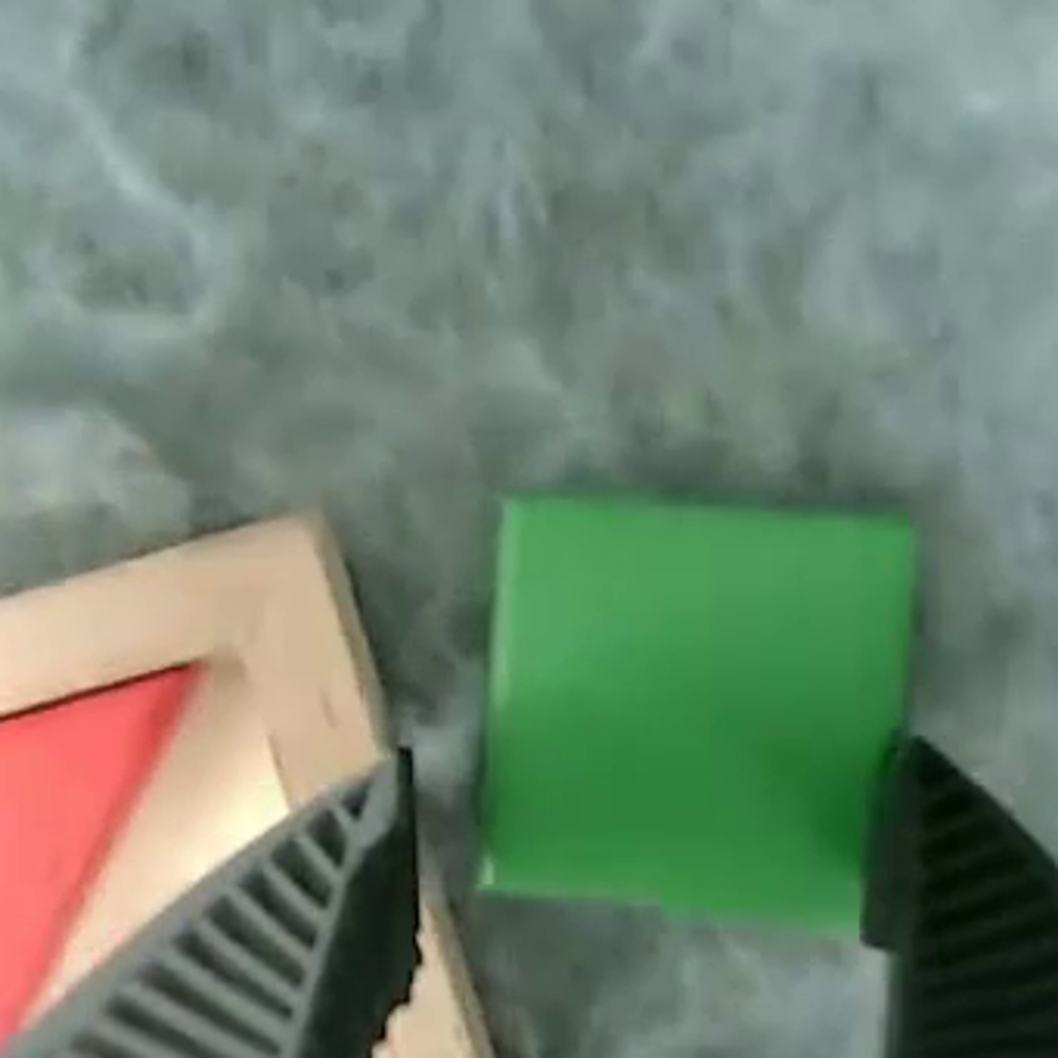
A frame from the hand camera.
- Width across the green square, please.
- about 35 mm
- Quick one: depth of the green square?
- about 118 mm
